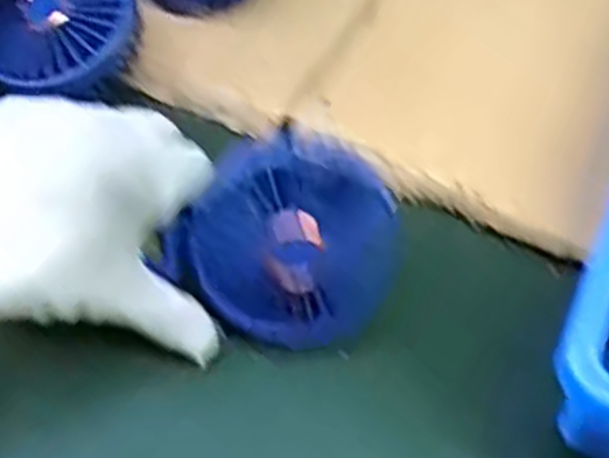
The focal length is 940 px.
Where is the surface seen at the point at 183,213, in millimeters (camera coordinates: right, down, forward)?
(-50, -6, 389)

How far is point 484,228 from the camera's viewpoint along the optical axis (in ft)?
1.54

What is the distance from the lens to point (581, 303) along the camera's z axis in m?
0.36

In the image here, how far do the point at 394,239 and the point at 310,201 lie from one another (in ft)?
0.13

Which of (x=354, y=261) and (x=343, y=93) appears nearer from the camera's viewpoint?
(x=354, y=261)

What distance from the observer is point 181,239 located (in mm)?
396

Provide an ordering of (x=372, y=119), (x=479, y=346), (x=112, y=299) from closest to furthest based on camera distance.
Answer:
(x=112, y=299), (x=479, y=346), (x=372, y=119)

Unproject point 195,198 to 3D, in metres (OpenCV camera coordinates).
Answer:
(-0.045, -0.013, 0.389)

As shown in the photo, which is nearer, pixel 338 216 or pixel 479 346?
pixel 338 216

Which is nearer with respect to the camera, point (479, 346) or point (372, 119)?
point (479, 346)

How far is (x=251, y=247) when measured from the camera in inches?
15.45

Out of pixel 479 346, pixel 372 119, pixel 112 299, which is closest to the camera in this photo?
pixel 112 299

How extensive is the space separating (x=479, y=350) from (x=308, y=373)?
0.270 feet

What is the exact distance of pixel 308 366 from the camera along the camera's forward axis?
0.45 m

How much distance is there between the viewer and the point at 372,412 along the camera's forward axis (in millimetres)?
457

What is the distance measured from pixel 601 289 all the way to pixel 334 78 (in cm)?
21.5

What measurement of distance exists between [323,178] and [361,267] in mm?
45

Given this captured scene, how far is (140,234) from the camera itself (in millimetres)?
375

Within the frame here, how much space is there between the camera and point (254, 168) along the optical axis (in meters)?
0.38

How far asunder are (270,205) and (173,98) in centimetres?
15.8

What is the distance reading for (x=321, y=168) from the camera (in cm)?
38.1

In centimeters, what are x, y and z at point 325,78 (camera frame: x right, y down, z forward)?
(1.1, -8.4, 51.9)

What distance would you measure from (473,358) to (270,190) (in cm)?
13.8
